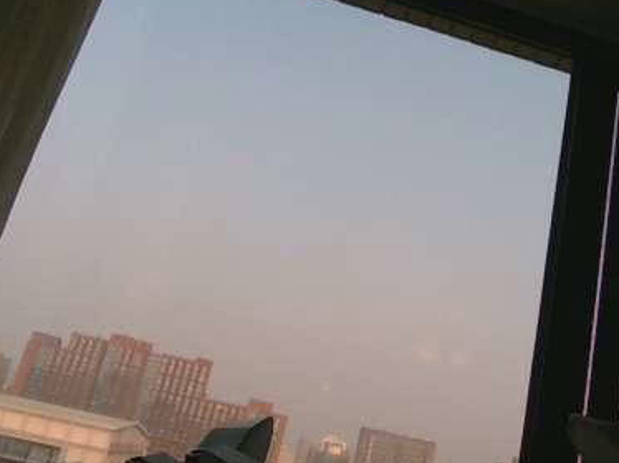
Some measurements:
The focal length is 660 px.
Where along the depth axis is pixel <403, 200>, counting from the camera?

1.50 metres

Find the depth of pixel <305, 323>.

1.38 metres

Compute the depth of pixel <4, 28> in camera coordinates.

1.07 metres

